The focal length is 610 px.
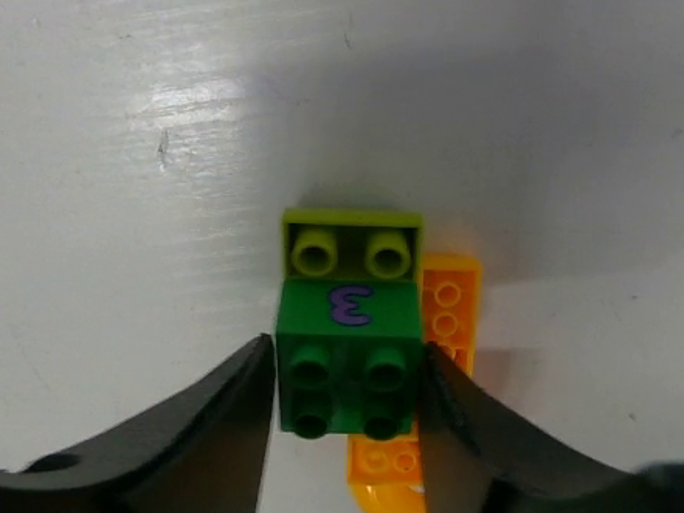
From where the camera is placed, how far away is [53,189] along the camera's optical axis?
0.501 feet

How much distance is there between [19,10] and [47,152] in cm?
3.2

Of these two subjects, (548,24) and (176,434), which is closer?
(176,434)

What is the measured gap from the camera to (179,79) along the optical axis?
13.6 cm

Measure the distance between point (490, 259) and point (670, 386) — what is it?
0.259 feet

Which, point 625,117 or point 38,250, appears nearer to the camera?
point 625,117

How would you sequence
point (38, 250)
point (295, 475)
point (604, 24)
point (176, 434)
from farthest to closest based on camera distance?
point (295, 475) → point (38, 250) → point (604, 24) → point (176, 434)

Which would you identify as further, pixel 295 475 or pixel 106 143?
pixel 295 475

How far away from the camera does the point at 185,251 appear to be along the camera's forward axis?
0.531 feet

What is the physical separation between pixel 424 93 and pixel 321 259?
0.142 ft

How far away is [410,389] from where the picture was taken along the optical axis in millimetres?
133

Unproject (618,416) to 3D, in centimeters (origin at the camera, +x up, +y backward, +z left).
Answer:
(-5.2, -19.2, -9.0)

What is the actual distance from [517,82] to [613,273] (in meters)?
0.062

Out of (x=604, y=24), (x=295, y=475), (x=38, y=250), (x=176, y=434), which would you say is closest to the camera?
(x=176, y=434)

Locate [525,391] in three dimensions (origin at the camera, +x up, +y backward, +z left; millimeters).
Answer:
(-42, -187, -57)

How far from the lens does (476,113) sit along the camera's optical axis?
0.137 m

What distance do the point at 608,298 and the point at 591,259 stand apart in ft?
0.050

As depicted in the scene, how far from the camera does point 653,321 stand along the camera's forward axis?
16.9 cm

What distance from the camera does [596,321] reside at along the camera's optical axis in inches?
6.70

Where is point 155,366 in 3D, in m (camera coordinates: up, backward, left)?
(-0.034, -0.186, 0.057)

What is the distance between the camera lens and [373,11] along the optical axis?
0.414ft

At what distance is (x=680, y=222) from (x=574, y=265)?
28mm

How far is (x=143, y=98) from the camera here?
5.46 inches
